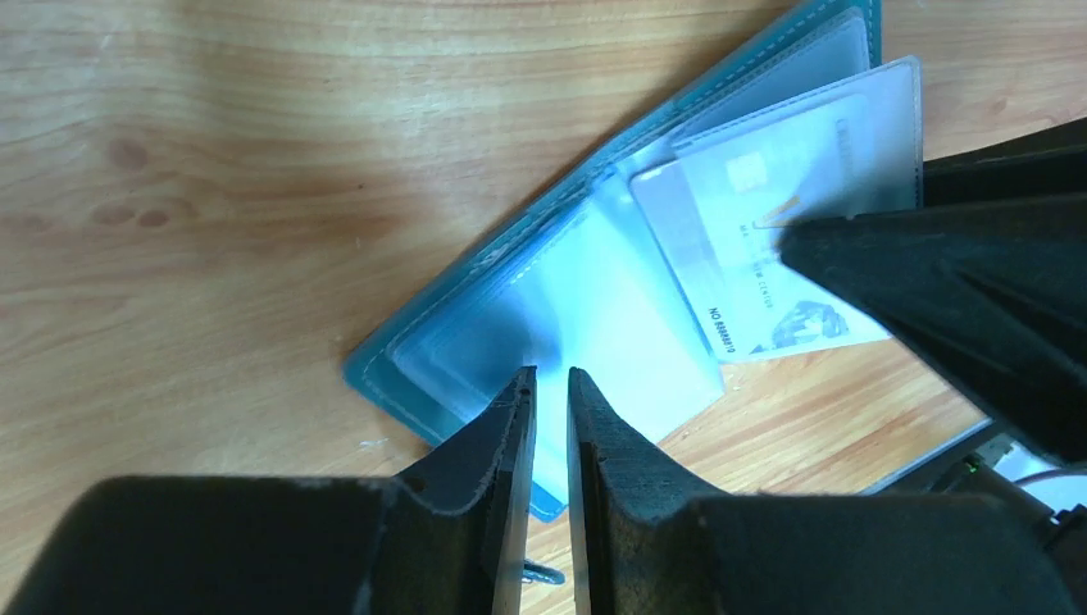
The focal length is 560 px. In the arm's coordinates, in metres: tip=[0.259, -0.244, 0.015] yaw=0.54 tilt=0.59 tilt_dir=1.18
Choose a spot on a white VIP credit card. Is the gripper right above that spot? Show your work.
White VIP credit card: pixel (779, 176)
Where the gripper would land: (531, 358)
Offset right in the image ≈ 0.055 m
Offset up in the image ≈ 0.052 m
Image right, in the arm's axes = (cos(yaw), sin(yaw)) = (cos(0.54), sin(0.54)) = (0.858, 0.514)
Image up, in the arm's axes = (-sin(yaw), cos(yaw)) = (-0.514, 0.858)
Move = offset right · image right + offset up · image up = 0.055 · (0.858, 0.514) + 0.052 · (-0.514, 0.858) = (0.020, 0.073) m
New position = tip + move = (0.259, -0.244) + (0.020, 0.073) = (0.279, -0.171) m
Length of the move = √(0.020² + 0.073²) = 0.076 m
Lined up (within 0.02 m)? 0.076 ≥ 0.02, so no
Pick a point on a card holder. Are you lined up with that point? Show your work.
Card holder: pixel (586, 214)
Where the gripper would land: (531, 358)
Offset right in the image ≈ 0.014 m
Offset up in the image ≈ 0.042 m
Image right, in the arm's axes = (cos(yaw), sin(yaw)) = (cos(0.54), sin(0.54)) = (0.858, 0.514)
Image up, in the arm's axes = (-sin(yaw), cos(yaw)) = (-0.514, 0.858)
Move = offset right · image right + offset up · image up = 0.014 · (0.858, 0.514) + 0.042 · (-0.514, 0.858) = (-0.010, 0.043) m
New position = tip + move = (0.259, -0.244) + (-0.010, 0.043) = (0.249, -0.201) m
Length of the move = √((-0.010)² + 0.043²) = 0.044 m
Lined up (within 0.02 m)? 0.044 ≥ 0.02, so no
